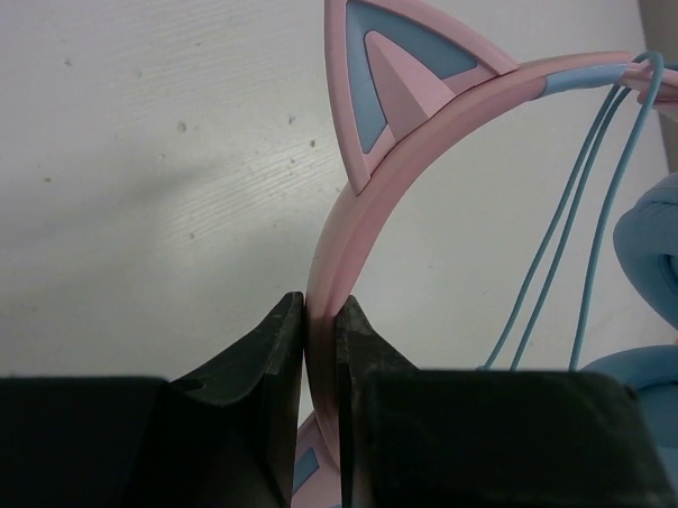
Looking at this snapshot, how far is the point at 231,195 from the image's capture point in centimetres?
34.8

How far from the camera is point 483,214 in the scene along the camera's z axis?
18.64 inches

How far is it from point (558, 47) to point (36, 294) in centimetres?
57.9

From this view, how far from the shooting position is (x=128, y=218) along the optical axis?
1.034ft

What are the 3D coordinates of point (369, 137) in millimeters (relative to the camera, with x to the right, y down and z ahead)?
(8, -31, 118)

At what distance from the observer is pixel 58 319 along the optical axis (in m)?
0.298

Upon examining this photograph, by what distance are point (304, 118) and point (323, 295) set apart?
11.01 inches

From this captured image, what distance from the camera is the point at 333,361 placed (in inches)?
5.03

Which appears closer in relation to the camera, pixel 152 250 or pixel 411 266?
pixel 152 250

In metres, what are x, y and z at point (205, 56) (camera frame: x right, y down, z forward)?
(-0.102, -0.152, 0.333)

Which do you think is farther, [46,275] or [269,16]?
[269,16]

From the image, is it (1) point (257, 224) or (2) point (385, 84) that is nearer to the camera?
(2) point (385, 84)

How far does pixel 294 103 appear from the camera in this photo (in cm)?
36.8

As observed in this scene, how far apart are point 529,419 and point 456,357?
1.512 feet

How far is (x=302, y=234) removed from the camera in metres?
0.378

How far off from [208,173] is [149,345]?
0.453 feet

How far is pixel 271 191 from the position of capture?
0.363m
